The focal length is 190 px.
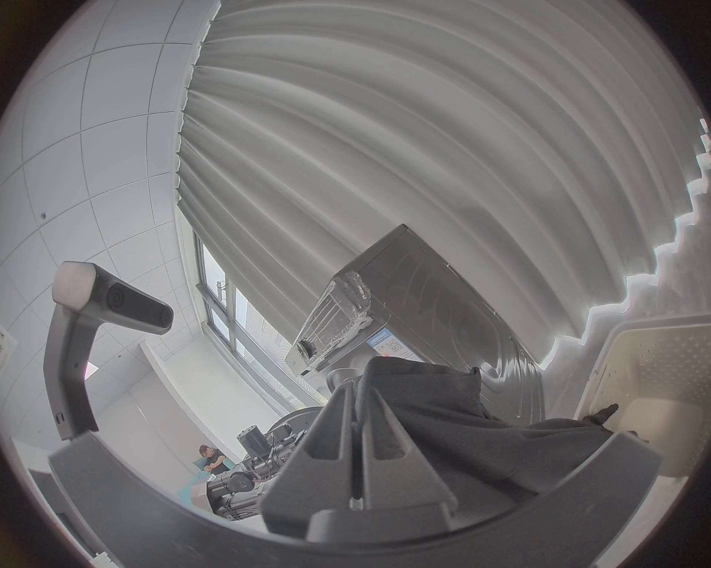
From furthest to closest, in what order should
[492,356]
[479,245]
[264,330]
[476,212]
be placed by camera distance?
[264,330]
[479,245]
[476,212]
[492,356]

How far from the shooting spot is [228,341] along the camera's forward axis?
3.439 m

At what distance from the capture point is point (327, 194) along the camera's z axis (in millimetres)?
766

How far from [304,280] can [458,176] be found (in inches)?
33.99

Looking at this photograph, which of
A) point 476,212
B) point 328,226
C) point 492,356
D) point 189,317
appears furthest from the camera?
point 189,317

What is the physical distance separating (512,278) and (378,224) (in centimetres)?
54.8

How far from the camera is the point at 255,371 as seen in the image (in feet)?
11.413

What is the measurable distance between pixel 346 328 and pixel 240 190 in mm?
1096

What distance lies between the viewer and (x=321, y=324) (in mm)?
421

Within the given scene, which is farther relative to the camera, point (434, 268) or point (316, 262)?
point (316, 262)

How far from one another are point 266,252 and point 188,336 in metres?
3.778

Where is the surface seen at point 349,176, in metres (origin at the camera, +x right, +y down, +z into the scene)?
(-0.026, -0.387, 0.636)

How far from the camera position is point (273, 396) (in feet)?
10.949

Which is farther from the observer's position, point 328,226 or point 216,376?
point 216,376

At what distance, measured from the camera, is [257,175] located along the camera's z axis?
35.99 inches

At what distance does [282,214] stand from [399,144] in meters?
0.679

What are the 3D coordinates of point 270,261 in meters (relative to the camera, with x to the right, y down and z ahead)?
(-0.529, -0.140, 1.123)

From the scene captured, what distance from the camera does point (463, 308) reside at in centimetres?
49.0

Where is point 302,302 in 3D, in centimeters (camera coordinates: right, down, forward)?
(-32.4, 11.1, 113.0)

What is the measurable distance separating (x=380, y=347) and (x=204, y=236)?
179.7cm

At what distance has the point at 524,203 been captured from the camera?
18.60 inches

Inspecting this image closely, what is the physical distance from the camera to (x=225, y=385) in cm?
311.5

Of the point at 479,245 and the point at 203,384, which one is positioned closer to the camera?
the point at 479,245
